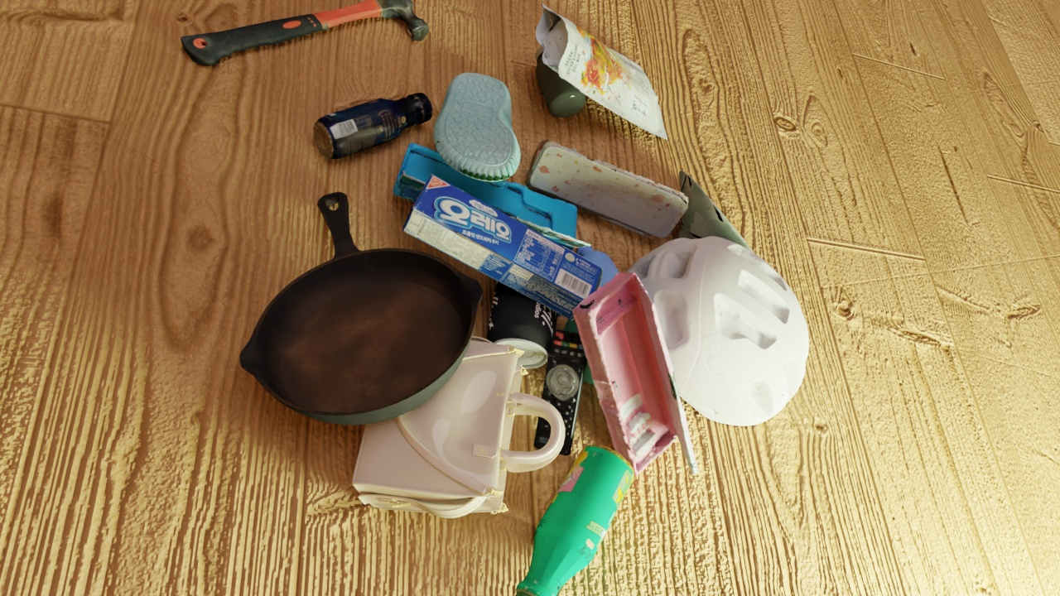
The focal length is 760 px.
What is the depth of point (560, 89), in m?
1.117
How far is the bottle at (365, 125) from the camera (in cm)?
99.0
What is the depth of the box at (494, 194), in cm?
96.3
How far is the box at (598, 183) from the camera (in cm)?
107.3
